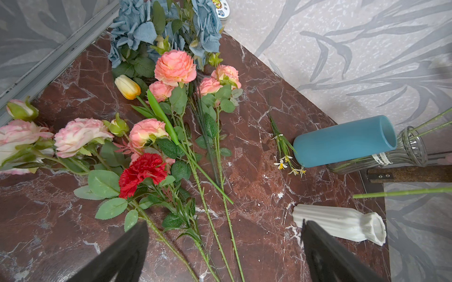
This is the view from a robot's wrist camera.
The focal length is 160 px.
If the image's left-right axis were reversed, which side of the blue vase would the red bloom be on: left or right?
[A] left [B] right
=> [B] right
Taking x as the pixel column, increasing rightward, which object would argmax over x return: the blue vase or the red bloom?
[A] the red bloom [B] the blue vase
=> [B] the blue vase
